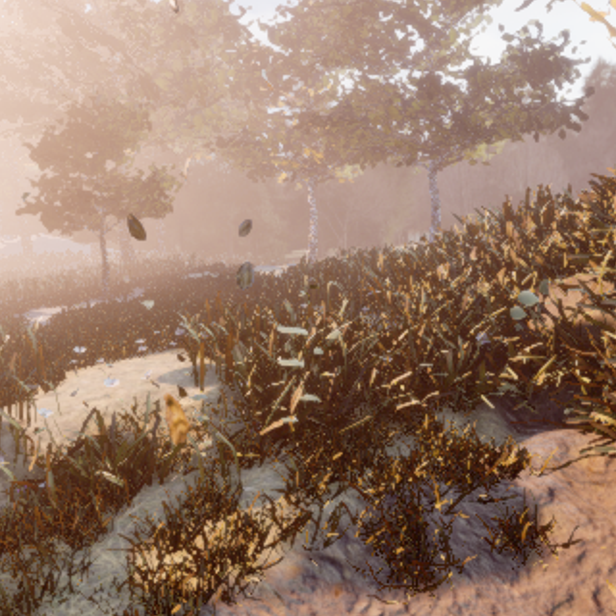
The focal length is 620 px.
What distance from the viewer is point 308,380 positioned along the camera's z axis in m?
10.3

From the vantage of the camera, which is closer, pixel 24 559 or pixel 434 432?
pixel 24 559

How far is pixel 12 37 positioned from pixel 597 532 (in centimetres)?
4702

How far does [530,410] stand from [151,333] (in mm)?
8420

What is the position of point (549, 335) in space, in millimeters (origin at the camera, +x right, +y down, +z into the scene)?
(3902, 433, 10772)

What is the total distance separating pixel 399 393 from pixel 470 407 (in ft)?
3.74

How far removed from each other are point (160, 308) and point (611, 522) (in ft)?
49.5

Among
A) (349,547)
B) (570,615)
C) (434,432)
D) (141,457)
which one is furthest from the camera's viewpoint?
(434,432)

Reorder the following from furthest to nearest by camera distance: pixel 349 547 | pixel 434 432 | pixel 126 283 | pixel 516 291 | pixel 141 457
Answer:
1. pixel 126 283
2. pixel 516 291
3. pixel 434 432
4. pixel 141 457
5. pixel 349 547

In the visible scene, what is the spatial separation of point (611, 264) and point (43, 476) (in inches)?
397

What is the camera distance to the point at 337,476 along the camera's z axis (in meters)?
8.11

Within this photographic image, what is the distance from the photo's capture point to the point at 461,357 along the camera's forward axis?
413 inches

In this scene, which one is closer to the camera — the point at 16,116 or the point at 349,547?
the point at 349,547

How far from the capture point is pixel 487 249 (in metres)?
14.6

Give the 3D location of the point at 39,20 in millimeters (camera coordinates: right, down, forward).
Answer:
(-18810, -20112, 40207)

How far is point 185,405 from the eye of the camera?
10.3 meters

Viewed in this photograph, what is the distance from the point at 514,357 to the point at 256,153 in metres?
39.2

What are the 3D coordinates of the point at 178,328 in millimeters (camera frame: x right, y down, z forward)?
(-3214, 472, 14686)

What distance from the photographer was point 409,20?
3416 centimetres

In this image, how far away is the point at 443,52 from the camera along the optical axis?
138 ft

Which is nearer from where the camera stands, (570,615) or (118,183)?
(570,615)

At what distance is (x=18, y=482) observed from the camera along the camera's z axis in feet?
24.3

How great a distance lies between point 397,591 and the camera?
6589mm
